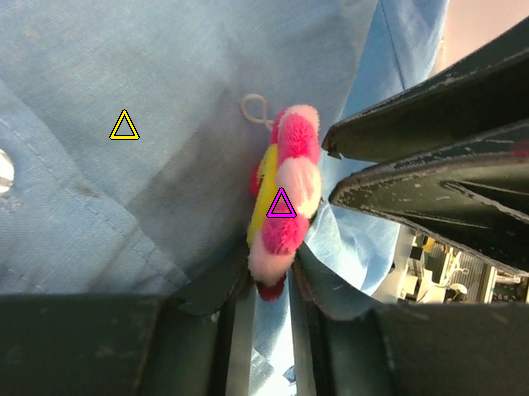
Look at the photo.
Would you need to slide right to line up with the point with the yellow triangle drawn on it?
Nope.
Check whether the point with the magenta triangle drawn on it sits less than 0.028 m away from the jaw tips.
Nope.
